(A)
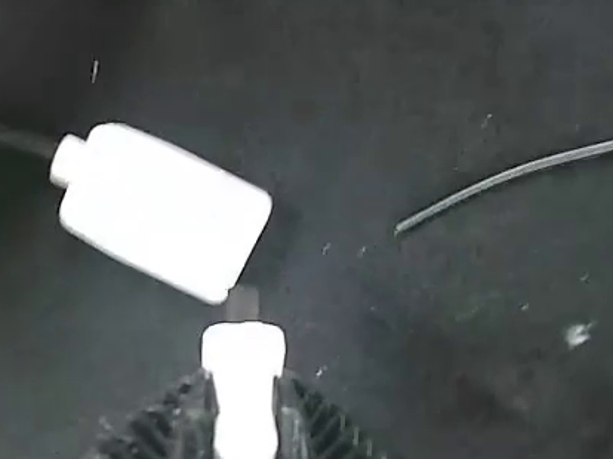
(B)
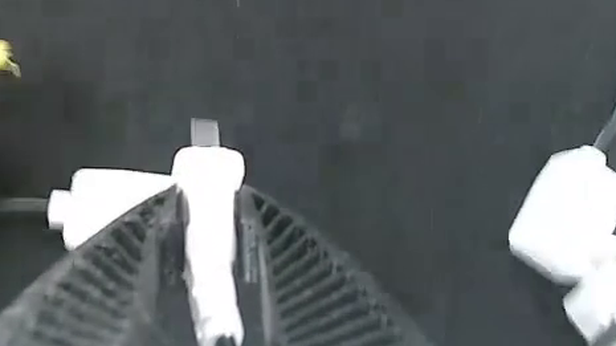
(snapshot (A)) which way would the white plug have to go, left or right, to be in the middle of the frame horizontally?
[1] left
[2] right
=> [2]
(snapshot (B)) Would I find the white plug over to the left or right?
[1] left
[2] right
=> [2]
